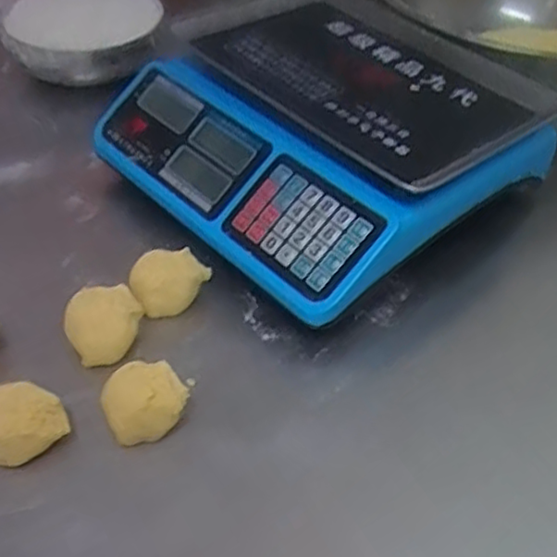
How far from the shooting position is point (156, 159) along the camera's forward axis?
0.645 m

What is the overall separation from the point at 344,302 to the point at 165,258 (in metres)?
0.156

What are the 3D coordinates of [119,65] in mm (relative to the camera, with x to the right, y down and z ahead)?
(-192, -258, 831)

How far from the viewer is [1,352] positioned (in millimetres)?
537

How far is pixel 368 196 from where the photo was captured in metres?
0.551

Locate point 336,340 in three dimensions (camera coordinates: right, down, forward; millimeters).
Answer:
(48, 52, 565)

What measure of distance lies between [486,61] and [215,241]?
1.109 feet

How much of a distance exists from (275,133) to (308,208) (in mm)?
92

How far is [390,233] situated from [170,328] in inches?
7.75

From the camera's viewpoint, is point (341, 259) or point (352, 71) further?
point (352, 71)

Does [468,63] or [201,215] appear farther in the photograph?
[468,63]

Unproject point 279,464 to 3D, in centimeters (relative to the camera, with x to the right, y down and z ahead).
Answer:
(0.1, 13.4, 48.3)

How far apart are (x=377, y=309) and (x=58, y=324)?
10.47 inches

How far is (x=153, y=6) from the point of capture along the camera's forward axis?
889 millimetres

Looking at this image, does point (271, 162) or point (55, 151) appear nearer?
point (271, 162)

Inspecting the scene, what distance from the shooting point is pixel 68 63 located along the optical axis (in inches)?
30.67

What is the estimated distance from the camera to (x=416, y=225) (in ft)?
1.788

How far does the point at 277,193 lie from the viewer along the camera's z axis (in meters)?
0.578

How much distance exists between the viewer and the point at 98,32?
869mm

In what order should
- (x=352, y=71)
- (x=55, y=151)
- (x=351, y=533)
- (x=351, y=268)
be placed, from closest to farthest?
(x=351, y=533), (x=351, y=268), (x=352, y=71), (x=55, y=151)

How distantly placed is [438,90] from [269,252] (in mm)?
255

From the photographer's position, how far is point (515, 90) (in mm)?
667

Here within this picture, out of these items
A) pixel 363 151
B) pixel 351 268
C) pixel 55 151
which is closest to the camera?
pixel 351 268
